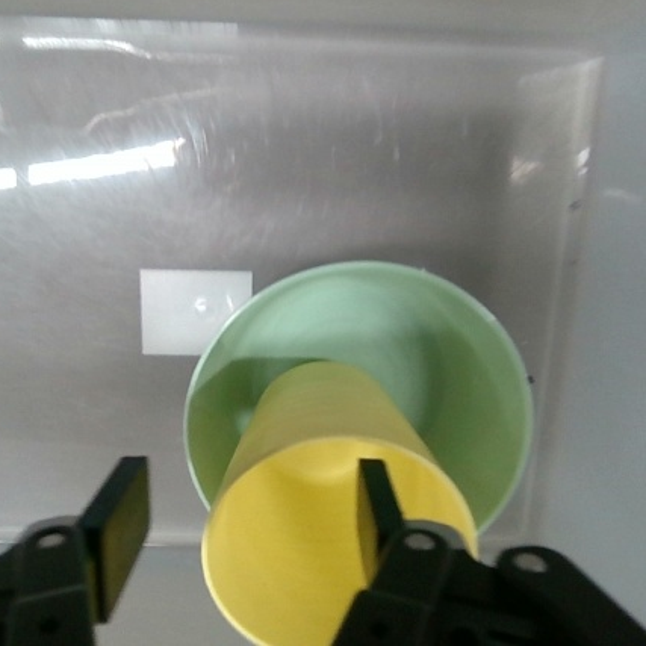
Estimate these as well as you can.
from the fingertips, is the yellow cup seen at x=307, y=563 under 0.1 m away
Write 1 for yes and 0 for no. 1
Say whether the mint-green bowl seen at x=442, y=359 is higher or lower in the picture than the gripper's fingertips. higher
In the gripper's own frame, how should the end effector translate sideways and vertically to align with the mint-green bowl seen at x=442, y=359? 0.073 m to the right / 0.027 m up
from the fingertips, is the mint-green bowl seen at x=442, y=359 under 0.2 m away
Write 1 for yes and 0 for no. 1
